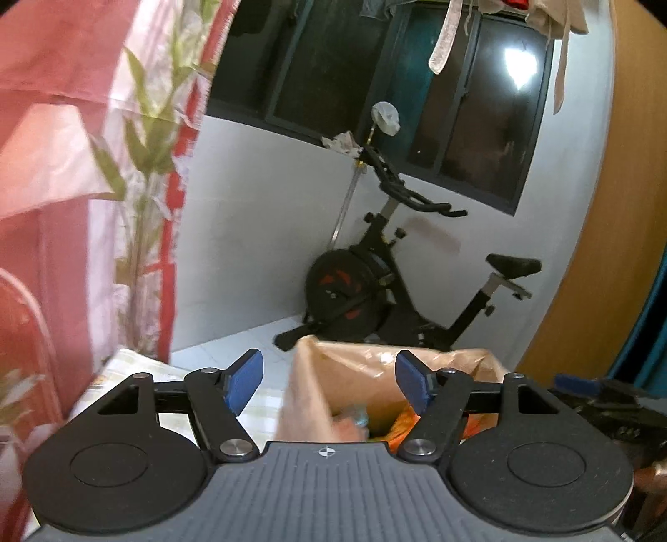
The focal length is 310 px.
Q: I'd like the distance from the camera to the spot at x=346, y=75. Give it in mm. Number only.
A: 1510
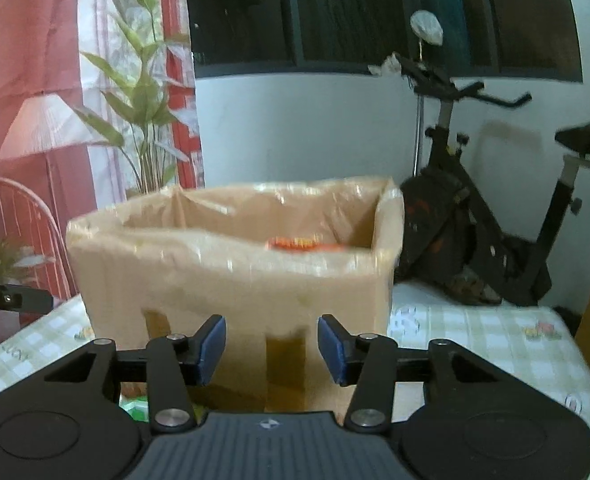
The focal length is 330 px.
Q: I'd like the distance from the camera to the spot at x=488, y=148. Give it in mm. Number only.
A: 1260
